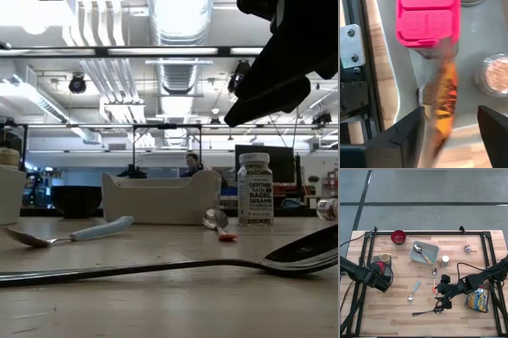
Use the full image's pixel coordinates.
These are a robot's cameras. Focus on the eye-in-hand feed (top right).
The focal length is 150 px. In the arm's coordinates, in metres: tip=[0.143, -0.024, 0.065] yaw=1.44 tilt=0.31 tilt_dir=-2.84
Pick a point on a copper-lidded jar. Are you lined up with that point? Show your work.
Copper-lidded jar: at (502, 74)
Going straight down, the gripper lands at: (455, 95)
Offset right in the image ≈ 0.040 m
Offset up in the image ≈ 0.026 m
Image right, in the arm's axes = (cos(yaw), sin(yaw)) = (cos(1.44), sin(1.44)) = (0.130, 0.991)
Image up, in the arm's axes = (-sin(yaw), cos(yaw)) = (-0.991, 0.130)
Move = offset right · image right + offset up · image up = 0.040 · (0.130, 0.991) + 0.026 · (-0.991, 0.130) = (-0.021, 0.043) m
Goal = tip + move = (0.143, -0.024) + (-0.021, 0.043) = (0.122, 0.019) m
Length of the move = √((-0.021)² + 0.043²) = 0.048 m
Lined up (within 0.02 m)? 0.048 ≥ 0.02, so no
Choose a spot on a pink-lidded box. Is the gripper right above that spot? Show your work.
Pink-lidded box: at (427, 21)
Going straight down, the gripper lands at: (455, 95)
Offset right in the image ≈ -0.018 m
Offset up in the image ≈ 0.064 m
Image right, in the arm's axes = (cos(yaw), sin(yaw)) = (cos(1.44), sin(1.44)) = (0.130, 0.991)
Image up, in the arm's axes = (-sin(yaw), cos(yaw)) = (-0.991, 0.130)
Move = offset right · image right + offset up · image up = -0.018 · (0.130, 0.991) + 0.064 · (-0.991, 0.130) = (-0.066, -0.010) m
Goal = tip + move = (0.143, -0.024) + (-0.066, -0.010) = (0.077, -0.034) m
Length of the move = √((-0.066)² + (-0.010)²) = 0.067 m
Lined up (within 0.02 m)? 0.067 ≥ 0.02, so no
